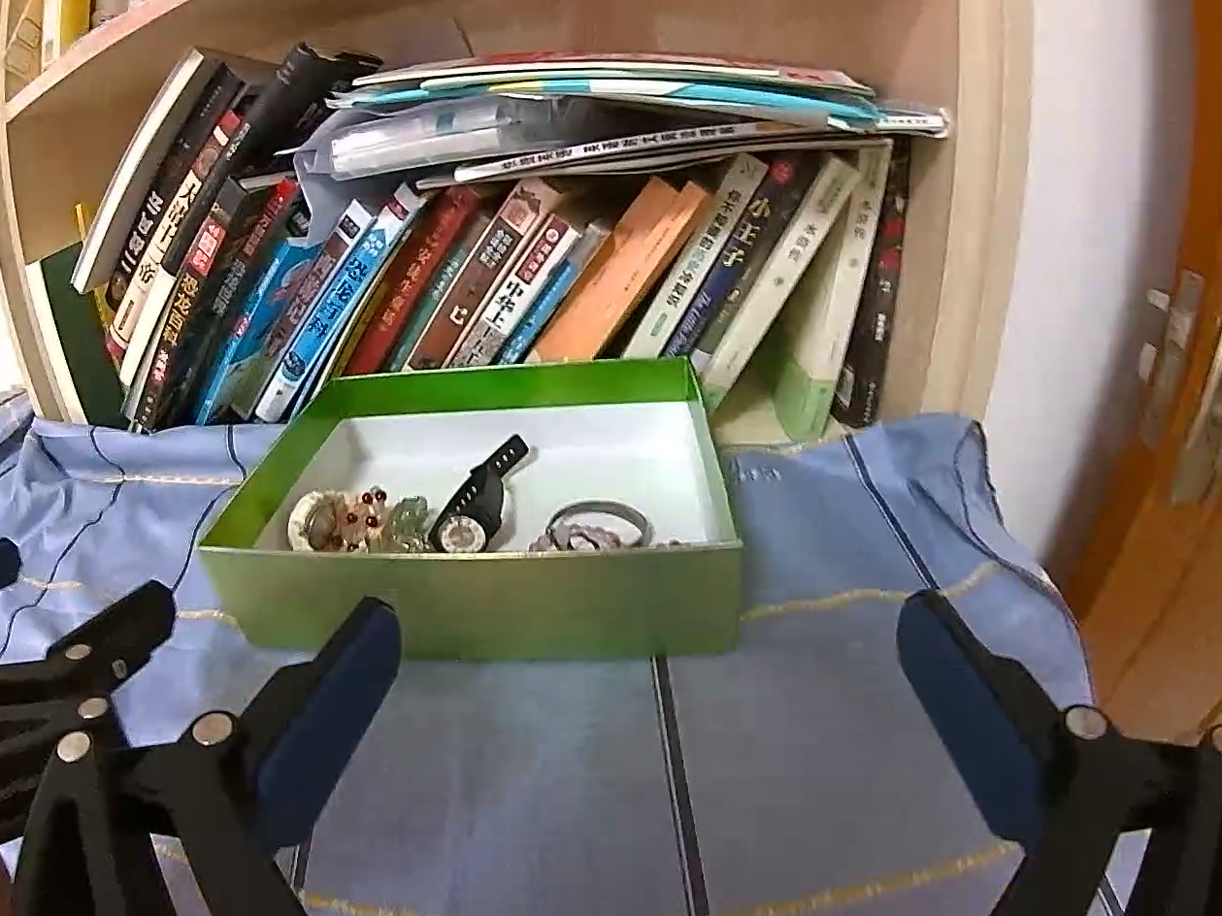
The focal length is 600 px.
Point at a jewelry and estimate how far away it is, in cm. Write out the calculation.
Position in the image: (562, 535)
Edge pixels: (546, 526), (651, 526)
Span in the image = 651 - 546 = 105 px
Actual span ≈ 6.6 cm
Depth = focal length × actual span / span in the image = 600 × 6.6 / 105 = 37.7 cm
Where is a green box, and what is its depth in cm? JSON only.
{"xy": [611, 430], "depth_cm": 44.7}
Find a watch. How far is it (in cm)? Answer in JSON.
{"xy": [470, 522], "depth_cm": 34.5}
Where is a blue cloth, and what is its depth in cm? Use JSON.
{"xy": [503, 846], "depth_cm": 19.5}
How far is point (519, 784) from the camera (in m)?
0.22
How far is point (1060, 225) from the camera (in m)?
0.37
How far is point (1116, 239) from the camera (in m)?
0.36
